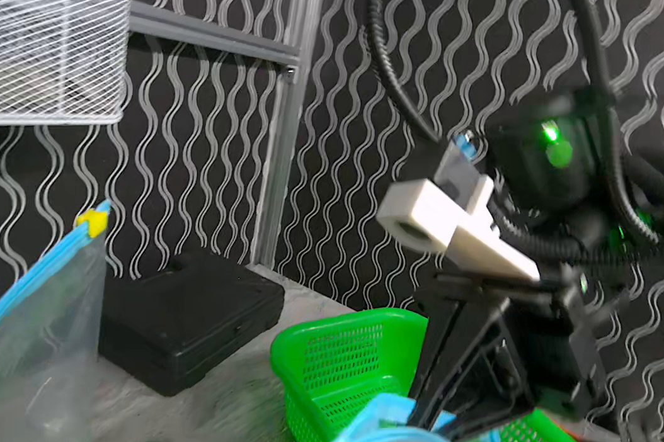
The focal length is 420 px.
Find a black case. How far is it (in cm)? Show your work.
Location: (179, 318)
Endpoints: (111, 361), (239, 265)
Size in the image = √((239 - 111)² + (361 - 265)²) = 160 px
Real size ≈ 22.0 cm
Distance from the camera = focal length · real size / size in the image = 420 · 22.0 / 160 = 57.8 cm
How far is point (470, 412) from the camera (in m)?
0.234
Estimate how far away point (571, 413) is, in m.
0.246
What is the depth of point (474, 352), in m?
0.231
